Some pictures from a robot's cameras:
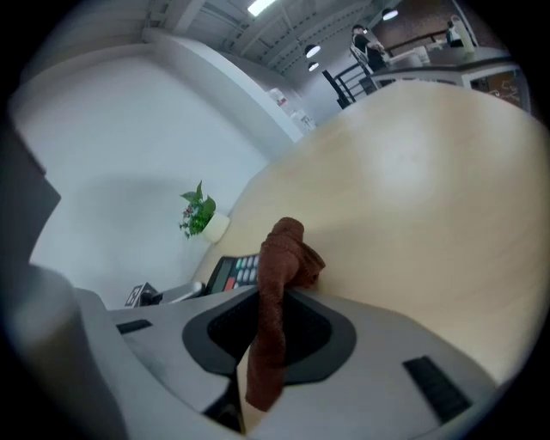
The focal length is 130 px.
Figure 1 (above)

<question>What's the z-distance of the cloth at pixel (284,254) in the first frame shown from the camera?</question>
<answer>104 millimetres from the camera.</answer>
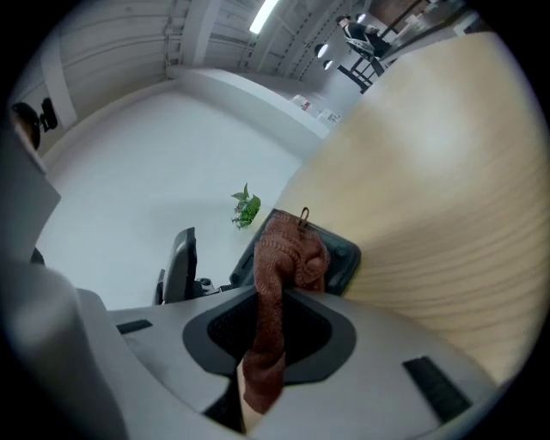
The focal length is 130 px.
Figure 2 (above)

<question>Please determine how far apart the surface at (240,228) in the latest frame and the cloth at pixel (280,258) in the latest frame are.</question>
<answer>They're about 526 millimetres apart.</answer>
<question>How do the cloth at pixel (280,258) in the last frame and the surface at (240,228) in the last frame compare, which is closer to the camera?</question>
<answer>The cloth at pixel (280,258) in the last frame sits closer.</answer>
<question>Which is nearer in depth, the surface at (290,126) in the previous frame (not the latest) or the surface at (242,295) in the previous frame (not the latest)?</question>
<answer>That's the surface at (242,295) in the previous frame (not the latest).</answer>
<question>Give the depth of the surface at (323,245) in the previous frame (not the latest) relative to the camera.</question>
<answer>About 154 millimetres from the camera.</answer>
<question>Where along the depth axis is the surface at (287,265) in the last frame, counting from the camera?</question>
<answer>Roughly 103 millimetres.</answer>
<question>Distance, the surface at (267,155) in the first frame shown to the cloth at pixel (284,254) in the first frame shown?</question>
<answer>The distance is about 1268 millimetres.</answer>
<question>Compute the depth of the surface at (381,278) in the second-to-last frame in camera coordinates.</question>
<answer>I'd estimate 86 millimetres.</answer>
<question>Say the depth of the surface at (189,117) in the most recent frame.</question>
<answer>853 millimetres, roughly.</answer>
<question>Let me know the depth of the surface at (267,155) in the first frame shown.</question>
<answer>Close to 1186 millimetres.</answer>
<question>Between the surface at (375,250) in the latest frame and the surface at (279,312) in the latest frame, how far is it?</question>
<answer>Roughly 97 millimetres.</answer>
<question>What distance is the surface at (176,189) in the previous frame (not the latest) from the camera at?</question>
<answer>It's roughly 538 millimetres from the lens.</answer>
